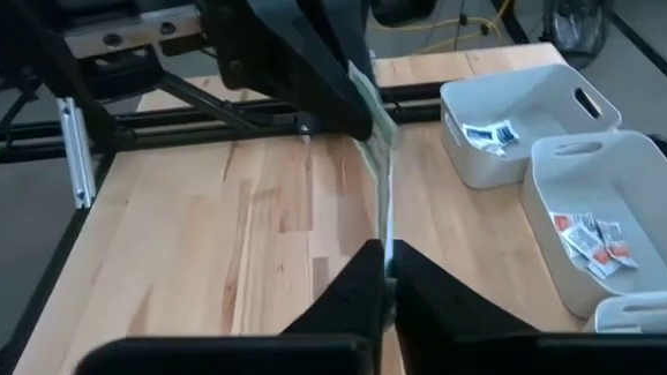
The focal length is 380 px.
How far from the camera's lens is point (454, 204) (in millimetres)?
479

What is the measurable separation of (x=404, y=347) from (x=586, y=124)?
0.529m

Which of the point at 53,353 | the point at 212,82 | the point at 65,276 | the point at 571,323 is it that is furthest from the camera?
the point at 212,82

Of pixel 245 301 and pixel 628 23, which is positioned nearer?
pixel 245 301

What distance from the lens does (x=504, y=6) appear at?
2202 millimetres

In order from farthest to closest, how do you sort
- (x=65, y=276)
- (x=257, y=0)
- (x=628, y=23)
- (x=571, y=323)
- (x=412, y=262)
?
(x=628, y=23), (x=65, y=276), (x=571, y=323), (x=257, y=0), (x=412, y=262)

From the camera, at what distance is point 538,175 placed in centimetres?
45.7

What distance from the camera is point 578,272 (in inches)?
13.36

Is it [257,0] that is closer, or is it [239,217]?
[257,0]

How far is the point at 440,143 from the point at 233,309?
36.1 centimetres

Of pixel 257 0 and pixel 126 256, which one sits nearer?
pixel 257 0

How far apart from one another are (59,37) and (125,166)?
0.499 metres

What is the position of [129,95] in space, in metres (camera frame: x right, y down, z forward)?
(-0.092, -0.042, 0.175)

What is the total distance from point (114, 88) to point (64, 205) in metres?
0.540

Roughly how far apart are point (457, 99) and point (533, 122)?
132 millimetres

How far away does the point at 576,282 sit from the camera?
1.141 ft

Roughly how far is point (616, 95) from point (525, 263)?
1905 millimetres

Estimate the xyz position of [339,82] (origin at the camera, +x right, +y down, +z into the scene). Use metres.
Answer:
(0.003, -0.038, 0.136)

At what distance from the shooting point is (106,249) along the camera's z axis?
1.619 ft

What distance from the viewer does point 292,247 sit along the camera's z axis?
466mm

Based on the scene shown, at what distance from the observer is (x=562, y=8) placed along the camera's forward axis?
168.1 centimetres

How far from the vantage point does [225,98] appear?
2.210ft

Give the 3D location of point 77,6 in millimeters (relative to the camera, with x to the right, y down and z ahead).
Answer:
(-95, -68, 144)
